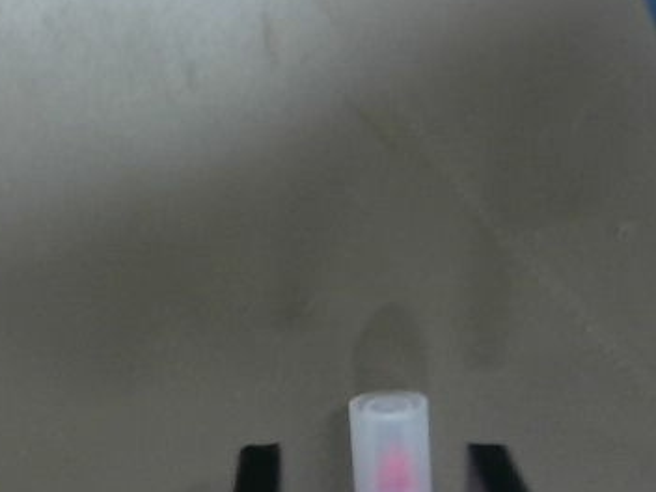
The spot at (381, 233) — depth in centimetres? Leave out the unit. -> 17.5
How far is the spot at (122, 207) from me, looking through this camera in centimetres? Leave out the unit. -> 18.2
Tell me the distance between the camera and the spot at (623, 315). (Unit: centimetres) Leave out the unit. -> 17.2
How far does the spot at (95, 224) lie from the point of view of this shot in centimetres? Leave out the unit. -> 18.4
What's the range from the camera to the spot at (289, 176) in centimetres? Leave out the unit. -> 17.6
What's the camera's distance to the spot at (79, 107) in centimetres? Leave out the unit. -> 18.0
